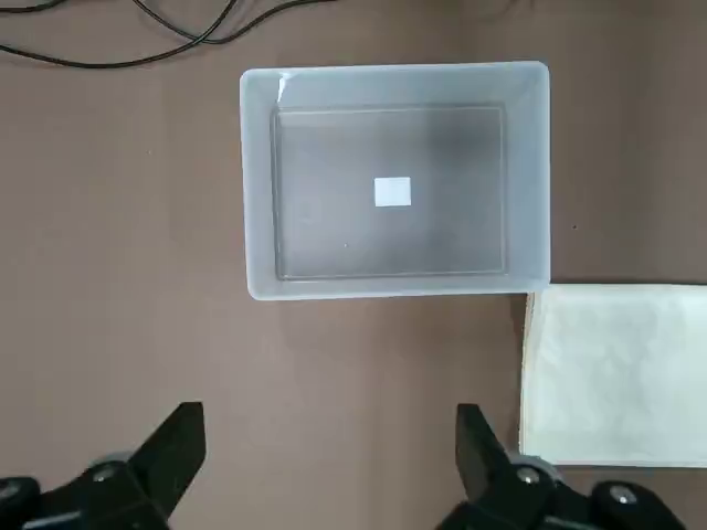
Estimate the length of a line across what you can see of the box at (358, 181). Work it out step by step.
Physical size ≈ 32.5 cm
Edges: (243, 185), (550, 176)
Size in the image = √((550 − 243)² + (185 − 176)²) = 307 px
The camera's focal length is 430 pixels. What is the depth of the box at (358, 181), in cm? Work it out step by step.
Distance = focal length × physical size / size in the image = 430 × 32.5 / 307 = 45.5 cm
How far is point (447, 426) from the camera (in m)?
0.57
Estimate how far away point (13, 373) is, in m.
0.56
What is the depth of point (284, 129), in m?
0.55
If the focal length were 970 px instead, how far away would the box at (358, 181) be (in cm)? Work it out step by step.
Distance = focal length × physical size / size in the image = 970 × 32.5 / 307 = 102.7 cm
